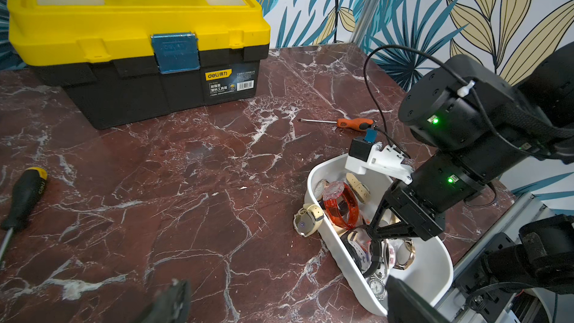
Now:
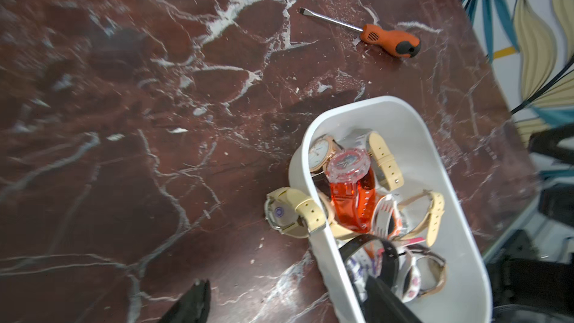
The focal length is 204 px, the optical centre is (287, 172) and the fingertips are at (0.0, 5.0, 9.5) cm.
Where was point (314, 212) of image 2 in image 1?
[318, 211]
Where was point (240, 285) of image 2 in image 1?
[282, 268]
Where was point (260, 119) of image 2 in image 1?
[283, 177]
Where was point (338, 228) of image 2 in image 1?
[336, 227]
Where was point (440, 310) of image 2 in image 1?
[417, 273]
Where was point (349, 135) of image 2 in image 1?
[338, 178]
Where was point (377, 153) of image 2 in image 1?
[351, 182]
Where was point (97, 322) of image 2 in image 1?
[211, 284]
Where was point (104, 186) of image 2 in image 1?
[211, 216]
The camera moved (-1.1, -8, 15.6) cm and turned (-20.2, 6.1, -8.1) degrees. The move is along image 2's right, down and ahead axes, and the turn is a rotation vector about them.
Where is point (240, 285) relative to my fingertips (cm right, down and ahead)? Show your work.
Same point in image 1: (282, 268)
Lens distortion: small
Corrected for the turn = (282, 268) rotated by (20.2, -6.1, 8.1) degrees = (254, 188)
Shift in y = 188 - 285 = -97 px
Pixels from centre = 188 - 172 = 16 px
Depth = (focal length · move down - pixels from centre · move ahead) / shift = (204 · (-8) - 16 · 15.6) / (-97) = (-1632 - 249.6) / (-97) = -1881.6 / (-97) = 19.4 cm
Right of the camera ≈ -4.4 cm
Down from the camera ≈ 10.1 cm
Offset = (right, down, depth) - fingertips = (-4.4, 10.1, 19.4) - (0.0, 5.0, 9.5) = (-4.4, 5.1, 9.9) cm
Between the fingers? no
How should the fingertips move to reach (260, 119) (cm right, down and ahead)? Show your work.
Same point in image 1: (283, 177)
Lens distortion: small, but non-square pixels can throw off triangulation
Depth ≈ 22.7 cm
Right of the camera ≈ -2.9 cm
Down from the camera ≈ -5.5 cm
Offset = (right, down, depth) - fingertips = (-2.9, -5.5, 22.7) - (0.0, 5.0, 9.5) = (-2.9, -10.5, 13.2) cm
Between the fingers? no
